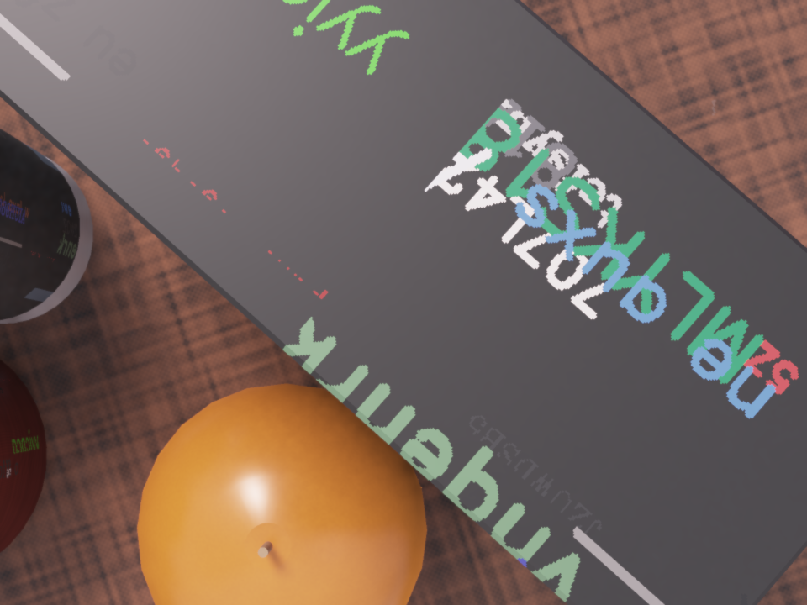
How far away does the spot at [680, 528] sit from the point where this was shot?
About 15.1 cm
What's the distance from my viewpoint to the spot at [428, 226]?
About 15.4 cm
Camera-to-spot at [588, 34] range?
About 37.4 cm
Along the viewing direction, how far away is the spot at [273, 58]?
About 15.5 cm
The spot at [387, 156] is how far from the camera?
About 15.4 cm
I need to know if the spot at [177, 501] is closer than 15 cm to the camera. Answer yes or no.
No
